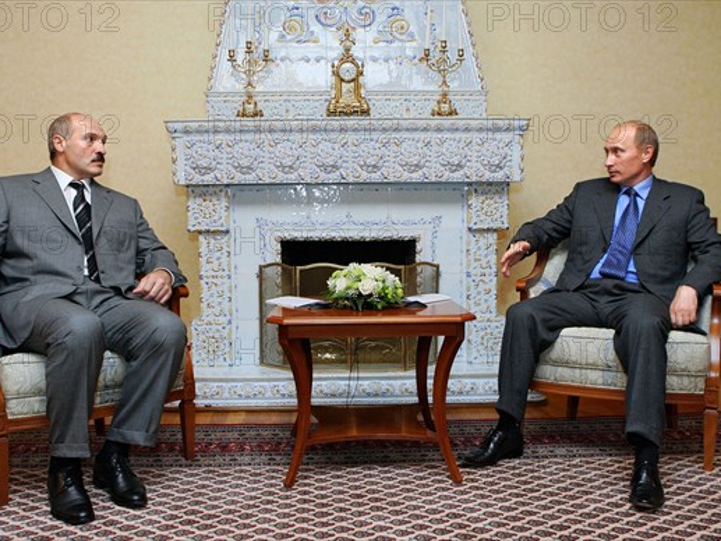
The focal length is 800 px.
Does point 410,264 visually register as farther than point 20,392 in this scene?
Yes

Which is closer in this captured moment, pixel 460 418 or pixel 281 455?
pixel 281 455

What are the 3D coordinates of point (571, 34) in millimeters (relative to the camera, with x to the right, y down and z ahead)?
(1327, -1490, 5078)

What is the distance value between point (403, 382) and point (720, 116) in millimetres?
2790

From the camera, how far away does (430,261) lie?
447 centimetres

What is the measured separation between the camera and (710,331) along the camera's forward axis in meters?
3.12

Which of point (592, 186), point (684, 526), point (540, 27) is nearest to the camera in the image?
point (684, 526)

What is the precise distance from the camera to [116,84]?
493 centimetres

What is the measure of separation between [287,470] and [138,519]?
26.2 inches

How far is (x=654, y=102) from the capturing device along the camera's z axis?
16.9ft

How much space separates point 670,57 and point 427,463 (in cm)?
338

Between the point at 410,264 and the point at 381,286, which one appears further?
the point at 410,264

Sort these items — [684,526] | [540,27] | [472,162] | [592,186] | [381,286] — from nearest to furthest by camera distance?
[684,526] → [381,286] → [592,186] → [472,162] → [540,27]

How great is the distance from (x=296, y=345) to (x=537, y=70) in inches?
116

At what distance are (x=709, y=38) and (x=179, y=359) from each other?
161 inches

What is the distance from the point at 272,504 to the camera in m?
2.71

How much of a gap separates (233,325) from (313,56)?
160cm

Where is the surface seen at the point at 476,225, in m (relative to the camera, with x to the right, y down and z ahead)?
(0.64, -0.25, 4.42)

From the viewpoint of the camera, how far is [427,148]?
4254 millimetres

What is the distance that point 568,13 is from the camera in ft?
16.7

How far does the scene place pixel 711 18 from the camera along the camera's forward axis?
519cm

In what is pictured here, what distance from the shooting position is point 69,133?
3.14 m

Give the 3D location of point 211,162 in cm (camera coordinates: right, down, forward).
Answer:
(-79, -57, 420)
